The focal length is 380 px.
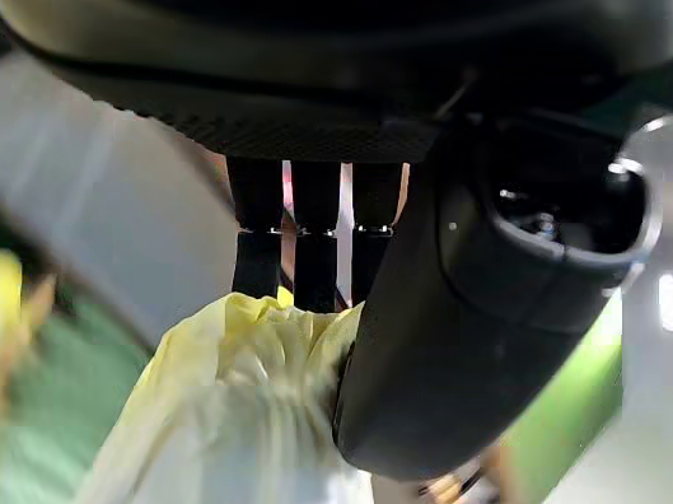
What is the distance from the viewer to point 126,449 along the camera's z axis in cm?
9.9

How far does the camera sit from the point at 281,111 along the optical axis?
0.061m

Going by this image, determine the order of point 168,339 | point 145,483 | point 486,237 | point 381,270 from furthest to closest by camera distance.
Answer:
1. point 168,339
2. point 145,483
3. point 381,270
4. point 486,237

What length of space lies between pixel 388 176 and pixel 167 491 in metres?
0.111

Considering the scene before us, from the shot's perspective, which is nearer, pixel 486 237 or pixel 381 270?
pixel 486 237

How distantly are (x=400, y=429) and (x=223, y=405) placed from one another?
0.153 feet

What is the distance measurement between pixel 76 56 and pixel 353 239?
11.0 centimetres

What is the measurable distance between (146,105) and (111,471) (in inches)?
3.49

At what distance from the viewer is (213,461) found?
0.093 m

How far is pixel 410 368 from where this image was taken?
6.4cm

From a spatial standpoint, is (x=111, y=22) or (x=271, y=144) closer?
(x=111, y=22)

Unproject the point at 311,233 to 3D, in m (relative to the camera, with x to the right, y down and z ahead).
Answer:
(-0.011, -0.008, 0.165)

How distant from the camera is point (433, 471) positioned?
0.083m

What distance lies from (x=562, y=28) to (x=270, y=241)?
130mm

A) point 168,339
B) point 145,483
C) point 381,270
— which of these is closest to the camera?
point 381,270

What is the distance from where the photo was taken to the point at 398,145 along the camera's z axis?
3.17 inches

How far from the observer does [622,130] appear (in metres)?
0.047

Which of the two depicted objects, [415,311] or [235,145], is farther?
[235,145]

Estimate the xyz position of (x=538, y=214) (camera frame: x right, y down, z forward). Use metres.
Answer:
(0.026, -0.005, 0.048)

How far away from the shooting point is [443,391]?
0.064m

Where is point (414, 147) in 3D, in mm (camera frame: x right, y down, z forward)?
(16, -21, 79)

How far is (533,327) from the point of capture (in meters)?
0.051

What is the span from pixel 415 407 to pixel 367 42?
6.0 centimetres
